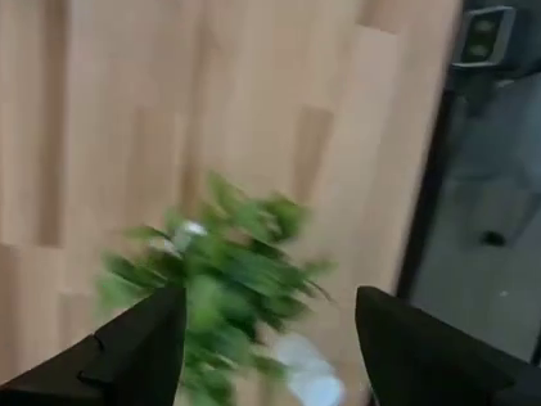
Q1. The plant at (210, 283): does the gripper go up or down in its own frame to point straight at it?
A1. down

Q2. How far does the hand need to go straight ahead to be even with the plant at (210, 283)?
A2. 4.1 in

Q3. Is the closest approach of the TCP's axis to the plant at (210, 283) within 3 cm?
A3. no

